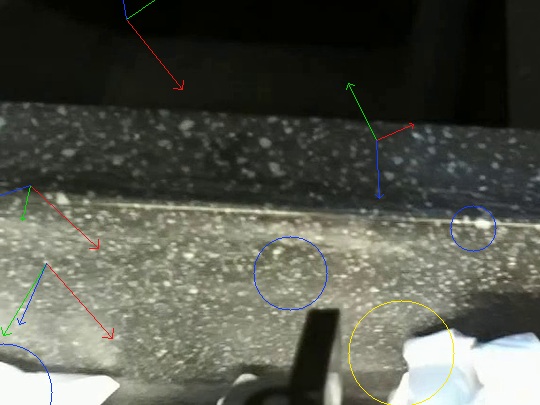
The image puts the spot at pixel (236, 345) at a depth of 32.4cm.
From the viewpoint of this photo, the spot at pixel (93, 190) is 22.1cm away.
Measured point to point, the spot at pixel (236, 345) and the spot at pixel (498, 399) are 13.5cm apart.
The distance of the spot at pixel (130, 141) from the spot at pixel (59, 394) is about 20.3cm.
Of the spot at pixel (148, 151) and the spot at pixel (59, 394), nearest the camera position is the spot at pixel (148, 151).
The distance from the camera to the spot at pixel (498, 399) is 22.5cm.
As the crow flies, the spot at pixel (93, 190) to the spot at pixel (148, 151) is 2.0cm.
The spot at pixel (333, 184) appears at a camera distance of 21.1cm.
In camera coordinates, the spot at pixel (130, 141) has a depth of 22.8cm.
